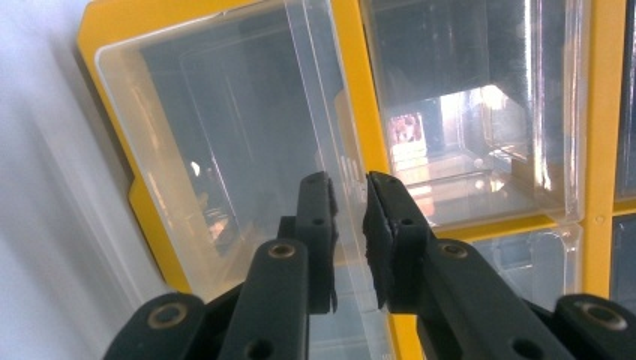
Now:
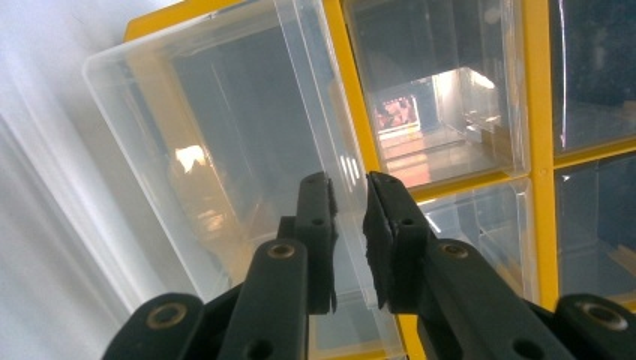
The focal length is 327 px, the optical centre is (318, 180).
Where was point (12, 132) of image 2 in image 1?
out of view
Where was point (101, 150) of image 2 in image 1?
[28, 164]
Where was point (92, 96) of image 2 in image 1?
[23, 91]
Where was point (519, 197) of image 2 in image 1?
[568, 249]
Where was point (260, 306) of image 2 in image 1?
on the gripper
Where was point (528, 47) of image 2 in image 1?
[595, 62]
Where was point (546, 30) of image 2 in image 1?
[620, 42]
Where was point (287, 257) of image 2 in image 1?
on the gripper
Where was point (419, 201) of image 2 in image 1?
hidden
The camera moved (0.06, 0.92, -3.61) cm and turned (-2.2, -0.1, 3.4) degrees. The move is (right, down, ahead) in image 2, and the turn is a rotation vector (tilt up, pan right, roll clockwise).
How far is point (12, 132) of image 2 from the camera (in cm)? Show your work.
Match in image 1: out of view, so can't triangulate
Estimated depth ~ 10.6 cm
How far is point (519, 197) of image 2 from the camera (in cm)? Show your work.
Match in image 1: (568, 249)
Lens distortion: small
Without the rotation = (568, 249) rotated by (2.2, 0.1, -3.4) degrees = (571, 221)
Disparity in x = 571 - 519 = 52 px
Pixels from centre = 571 - 318 = 253 px
Depth = (focal length * move right - pixels from centre * move ahead) / disparity = (327 * 0.06 - 253 * (-3.61)) / 52 = (19.62 - (-913.33)) / 52 = 932.95 / 52 = 17.9 cm
